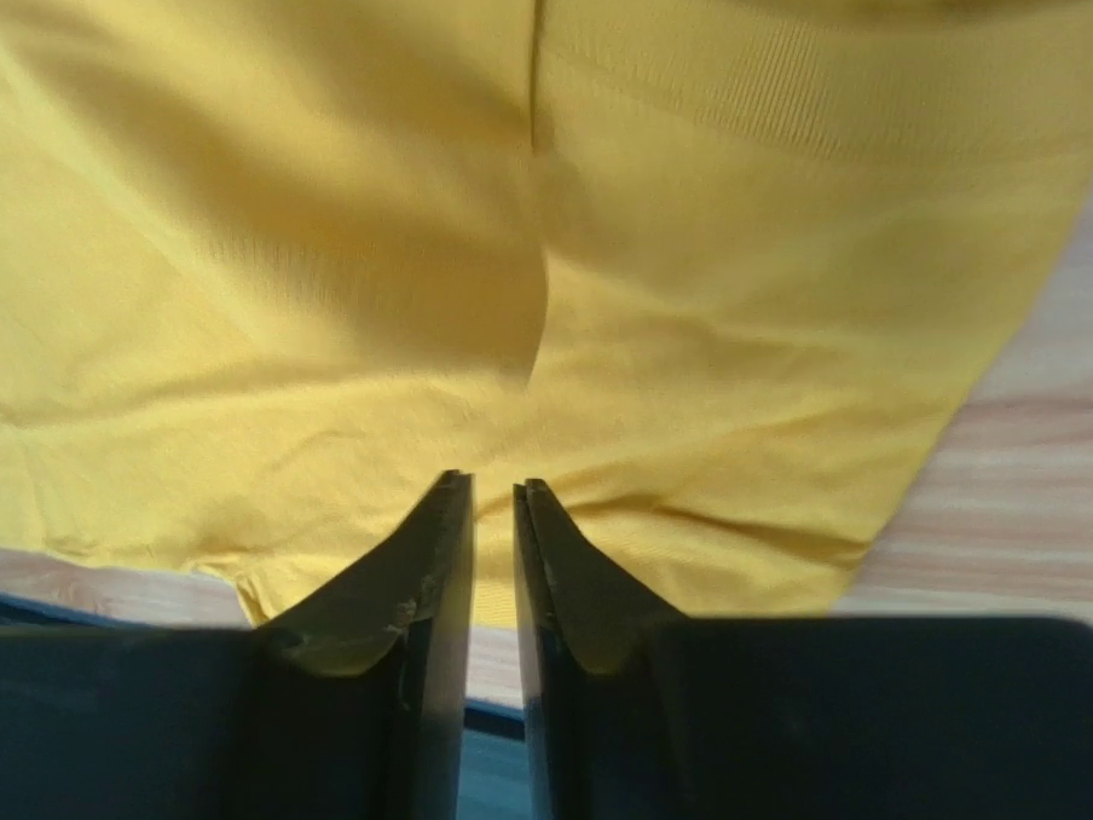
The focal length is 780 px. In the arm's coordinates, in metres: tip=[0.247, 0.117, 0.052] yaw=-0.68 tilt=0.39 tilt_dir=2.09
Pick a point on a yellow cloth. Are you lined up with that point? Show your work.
Yellow cloth: at (166, 211)
Where the gripper would land: (559, 345)
Offset right in the picture ≈ -0.087 m
Offset up in the picture ≈ 0.027 m
Picture right, in the arm's axes = (cos(yaw), sin(yaw)) = (cos(-0.68), sin(-0.68)) = (0.778, -0.629)
Picture up, in the arm's axes = (-sin(yaw), cos(yaw)) = (0.629, 0.778)
Move = offset right × picture right + offset up × picture up = -0.087 × (0.778, -0.629) + 0.027 × (0.629, 0.778) = (-0.051, 0.076) m
Target = tip + move = (0.247, 0.117) + (-0.051, 0.076) = (0.196, 0.193) m
Length of the move = √((-0.051)² + 0.076²) = 0.092 m
Lined up (within 0.02 m)? 0.092 ≥ 0.02, so no
